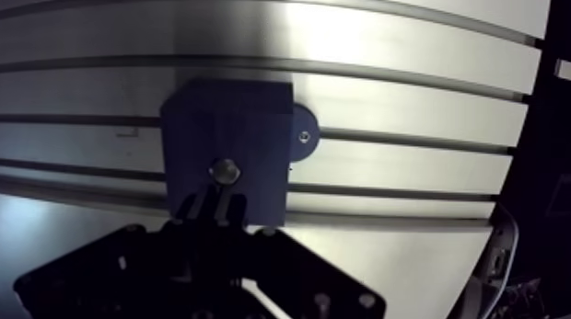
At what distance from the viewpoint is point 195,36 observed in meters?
0.23

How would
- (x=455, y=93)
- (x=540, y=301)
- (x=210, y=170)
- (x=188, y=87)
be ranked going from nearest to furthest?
1. (x=210, y=170)
2. (x=188, y=87)
3. (x=455, y=93)
4. (x=540, y=301)

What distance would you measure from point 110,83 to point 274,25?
13.4 cm

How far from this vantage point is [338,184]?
0.938 ft

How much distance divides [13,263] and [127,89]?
0.989ft

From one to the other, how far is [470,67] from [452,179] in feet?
0.33

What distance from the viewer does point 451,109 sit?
25.5 cm

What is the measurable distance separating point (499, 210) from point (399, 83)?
0.18m

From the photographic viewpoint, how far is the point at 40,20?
22.1cm

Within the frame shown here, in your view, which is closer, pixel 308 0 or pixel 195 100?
pixel 195 100

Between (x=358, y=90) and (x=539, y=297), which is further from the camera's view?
(x=539, y=297)

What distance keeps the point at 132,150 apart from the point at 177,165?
0.10 meters

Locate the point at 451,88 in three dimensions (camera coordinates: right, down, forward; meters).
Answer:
(0.130, -0.056, 0.251)

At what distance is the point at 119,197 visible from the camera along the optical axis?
0.977 ft

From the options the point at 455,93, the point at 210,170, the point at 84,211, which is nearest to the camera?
the point at 210,170

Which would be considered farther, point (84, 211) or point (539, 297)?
point (539, 297)

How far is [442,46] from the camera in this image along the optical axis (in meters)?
0.23

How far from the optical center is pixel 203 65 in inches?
9.64

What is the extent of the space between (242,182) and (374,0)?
0.15 m

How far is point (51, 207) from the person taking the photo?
291mm

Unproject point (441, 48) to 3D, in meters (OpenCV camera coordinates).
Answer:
(0.115, -0.082, 0.233)

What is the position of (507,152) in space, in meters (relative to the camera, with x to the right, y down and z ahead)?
(0.203, -0.007, 0.276)

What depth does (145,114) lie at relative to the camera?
25.9cm
